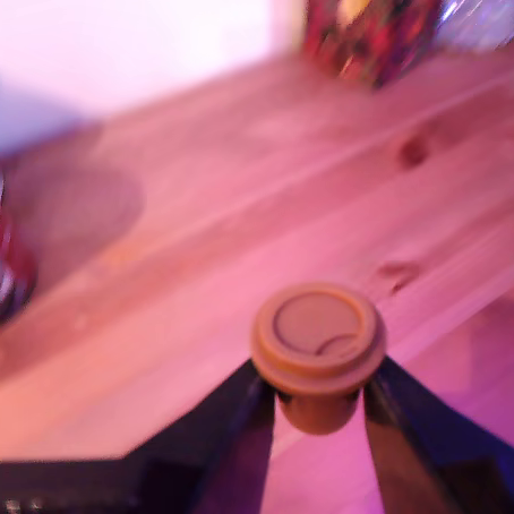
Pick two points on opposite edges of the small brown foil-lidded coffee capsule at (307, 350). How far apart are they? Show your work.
Real span ≈ 2.5 cm
Edges: (256, 322), (366, 382)
Apparent span = √((366 - 256)² + (382 - 322)²) = 125 px
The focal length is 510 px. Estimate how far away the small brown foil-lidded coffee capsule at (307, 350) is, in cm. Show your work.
Depth = focal length · real span / apparent span = 510 · 2.5 / 125 = 10.2 cm
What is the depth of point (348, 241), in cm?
40.4
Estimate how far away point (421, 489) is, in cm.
7.8
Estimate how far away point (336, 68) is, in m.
0.557
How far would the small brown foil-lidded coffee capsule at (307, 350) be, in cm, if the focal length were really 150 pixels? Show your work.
Depth = focal length · real span / apparent span = 150 · 2.5 / 125 = 3.0 cm
